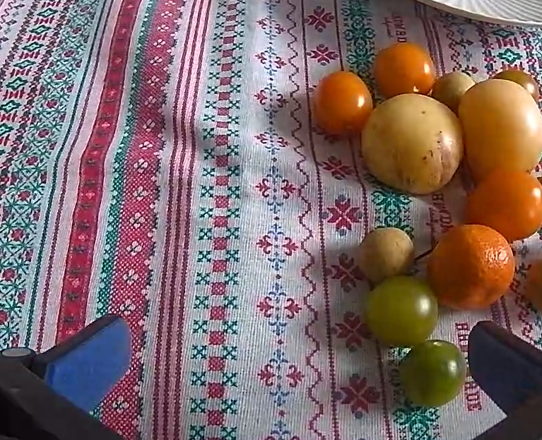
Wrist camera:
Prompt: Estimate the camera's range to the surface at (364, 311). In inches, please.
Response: 8.7 inches

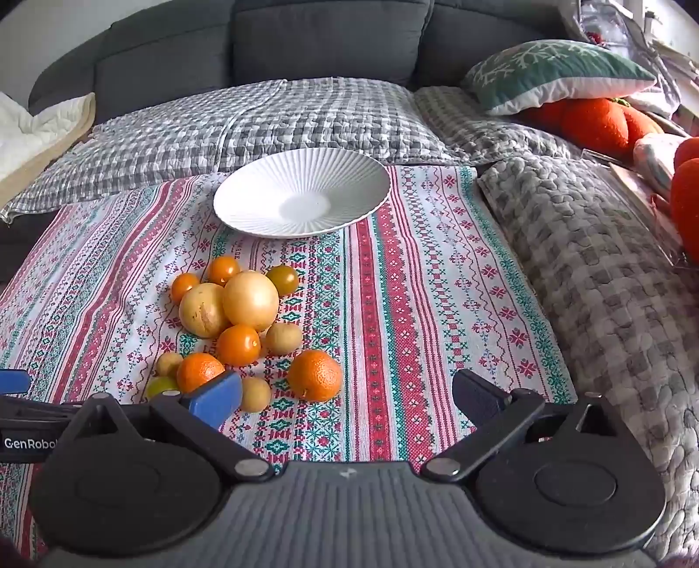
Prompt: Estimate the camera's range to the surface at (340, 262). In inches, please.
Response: 12.6 inches

